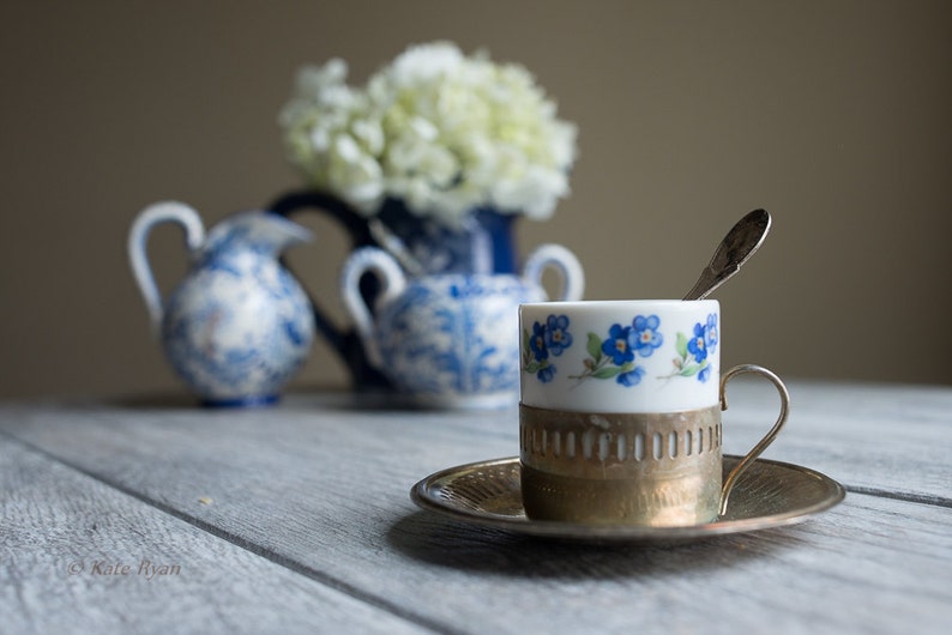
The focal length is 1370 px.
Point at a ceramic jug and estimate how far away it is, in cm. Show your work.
Pixel: (414, 240)
Edge pixels: (303, 278), (514, 223)
Span in the image = sqrt((514 - 303)**2 + (278 - 223)**2) = 218 px
Physical span ~ 10.9 cm
Distance from the camera = focal length * physical span / span in the image = 1370 * 10.9 / 218 = 68.5 cm
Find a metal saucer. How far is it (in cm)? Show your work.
Pixel: (745, 502)
Edge pixels: (410, 495), (838, 502)
Span in the image = sqrt((838 - 410)**2 + (502 - 495)**2) = 428 px
Physical span ~ 11.8 cm
Distance from the camera = focal length * physical span / span in the image = 1370 * 11.8 / 428 = 37.8 cm
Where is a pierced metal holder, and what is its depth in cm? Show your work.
Pixel: (632, 463)
Edge pixels: (522, 475), (773, 439)
Span in the image = sqrt((773 - 522)**2 + (475 - 439)**2) = 254 px
Physical span ~ 6.6 cm
Distance from the camera = focal length * physical span / span in the image = 1370 * 6.6 / 254 = 35.6 cm
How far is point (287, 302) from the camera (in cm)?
66.0
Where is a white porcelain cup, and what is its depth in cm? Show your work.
Pixel: (627, 412)
Edge pixels: (565, 302), (687, 522)
Span in the image = sqrt((687 - 565)**2 + (522 - 302)**2) = 252 px
Physical span ~ 6.6 cm
Distance from the camera = focal length * physical span / span in the image = 1370 * 6.6 / 252 = 35.9 cm
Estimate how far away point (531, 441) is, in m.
0.37
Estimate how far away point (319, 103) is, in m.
0.70
